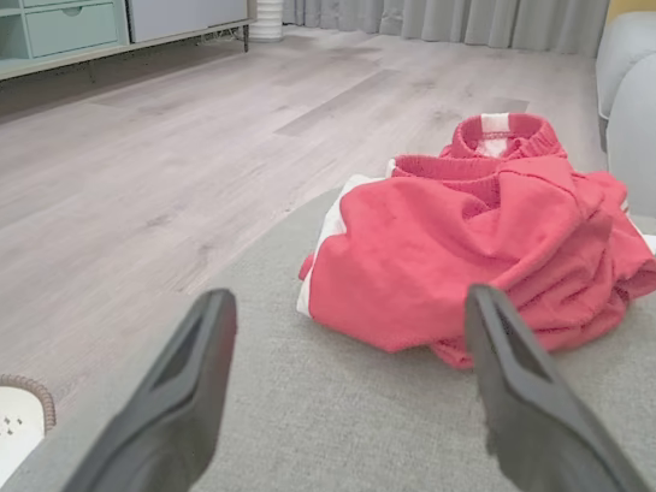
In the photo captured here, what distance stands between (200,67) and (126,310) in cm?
196.5

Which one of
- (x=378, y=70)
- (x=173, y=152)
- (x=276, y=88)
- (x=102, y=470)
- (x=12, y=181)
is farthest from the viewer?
(x=378, y=70)

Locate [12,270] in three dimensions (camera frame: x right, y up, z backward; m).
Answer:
(-0.603, -0.046, -1.139)

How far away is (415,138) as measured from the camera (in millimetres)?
1908

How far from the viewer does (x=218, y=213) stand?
137.1cm

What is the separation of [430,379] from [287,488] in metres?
0.09

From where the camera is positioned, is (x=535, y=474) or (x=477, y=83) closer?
(x=535, y=474)

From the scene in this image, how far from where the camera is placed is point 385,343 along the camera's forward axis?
0.980ft

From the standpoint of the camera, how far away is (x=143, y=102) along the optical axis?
2.18 m

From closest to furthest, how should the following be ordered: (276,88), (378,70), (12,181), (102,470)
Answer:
(102,470)
(12,181)
(276,88)
(378,70)

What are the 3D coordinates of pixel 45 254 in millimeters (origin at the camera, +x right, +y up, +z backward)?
(-566, -17, -1192)

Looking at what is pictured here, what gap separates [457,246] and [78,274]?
39.27 inches

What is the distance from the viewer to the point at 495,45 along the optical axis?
12.102 feet

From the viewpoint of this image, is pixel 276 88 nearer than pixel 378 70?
Yes

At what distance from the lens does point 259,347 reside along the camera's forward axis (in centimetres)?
33.7

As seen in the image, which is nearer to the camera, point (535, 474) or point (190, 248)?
point (535, 474)

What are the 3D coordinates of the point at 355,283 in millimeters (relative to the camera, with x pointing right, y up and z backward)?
(15, -20, -313)

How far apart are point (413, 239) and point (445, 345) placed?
0.186 ft

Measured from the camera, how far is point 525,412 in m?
0.08

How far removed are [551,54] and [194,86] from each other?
2224 mm

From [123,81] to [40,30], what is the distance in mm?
546

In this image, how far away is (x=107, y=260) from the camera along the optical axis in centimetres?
118.4

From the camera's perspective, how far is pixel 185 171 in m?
1.59
